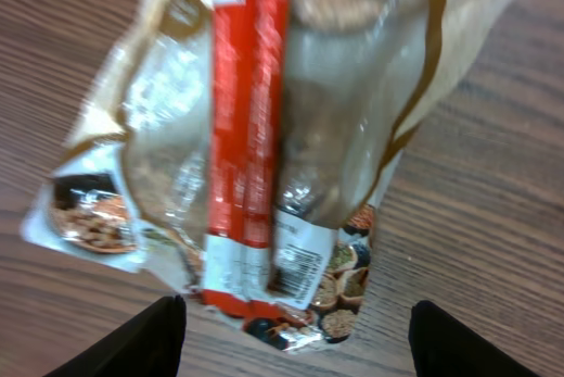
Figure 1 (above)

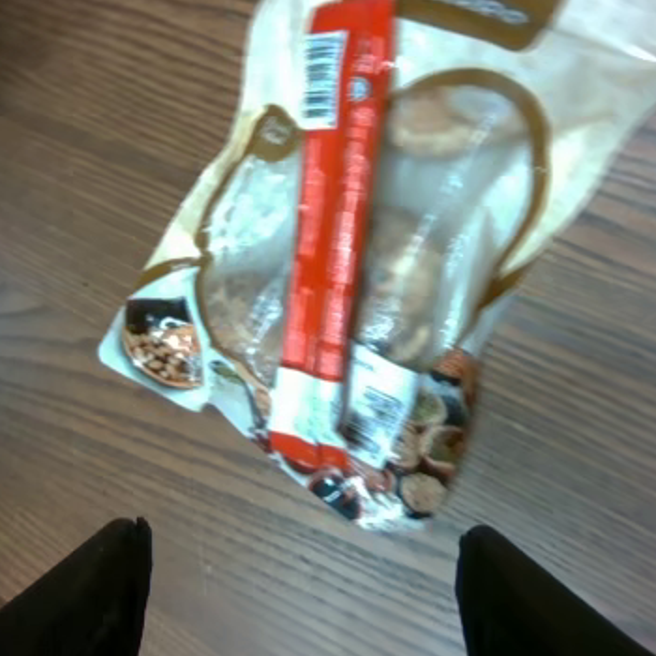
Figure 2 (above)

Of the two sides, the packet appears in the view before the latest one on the right.
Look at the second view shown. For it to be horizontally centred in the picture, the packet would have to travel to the left.
